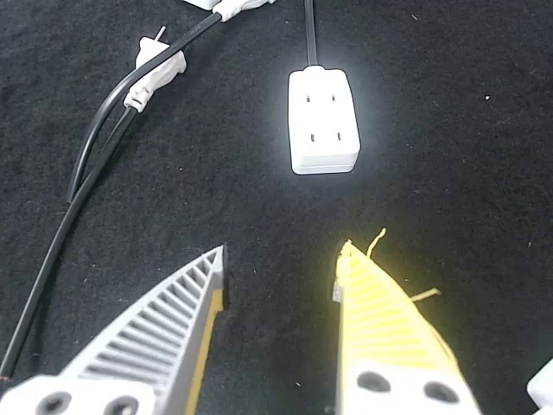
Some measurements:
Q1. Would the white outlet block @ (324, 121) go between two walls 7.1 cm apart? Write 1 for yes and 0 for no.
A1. 1

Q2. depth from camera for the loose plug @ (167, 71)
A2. About 19.9 cm.

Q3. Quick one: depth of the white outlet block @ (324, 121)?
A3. About 17.6 cm.

